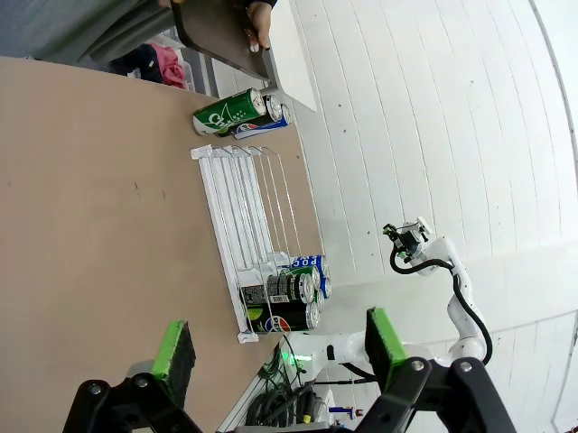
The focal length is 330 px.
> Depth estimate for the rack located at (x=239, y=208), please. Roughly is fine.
68 centimetres.
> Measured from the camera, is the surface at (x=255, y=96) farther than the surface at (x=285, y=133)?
Nope.
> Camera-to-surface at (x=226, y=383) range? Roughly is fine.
53 centimetres.
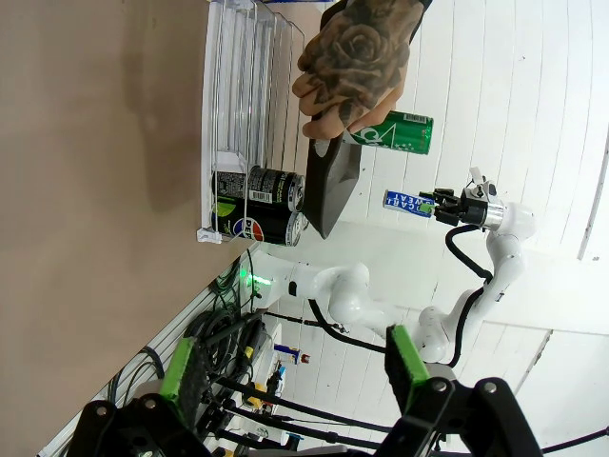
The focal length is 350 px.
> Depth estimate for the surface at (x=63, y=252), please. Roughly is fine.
27 centimetres.
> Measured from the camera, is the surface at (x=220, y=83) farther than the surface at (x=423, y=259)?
Nope.
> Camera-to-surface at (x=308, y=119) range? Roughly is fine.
96 centimetres.
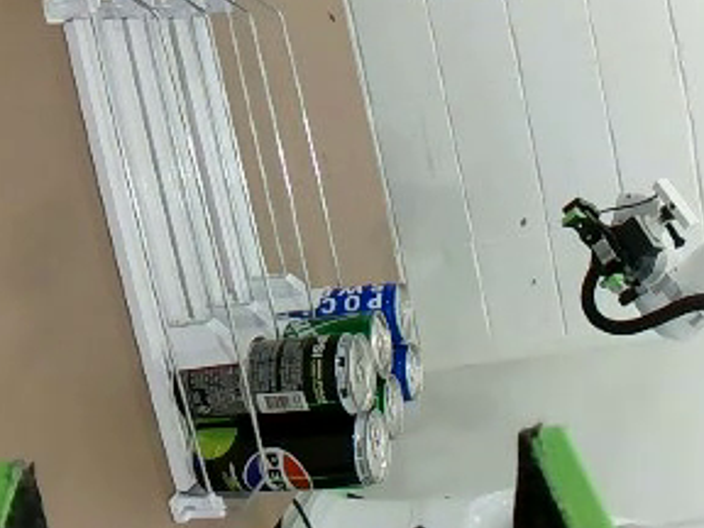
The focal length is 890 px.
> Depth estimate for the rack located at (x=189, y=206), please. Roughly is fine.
68 centimetres.
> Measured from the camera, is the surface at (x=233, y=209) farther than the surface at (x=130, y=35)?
Yep.
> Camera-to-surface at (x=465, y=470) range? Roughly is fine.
233 centimetres.
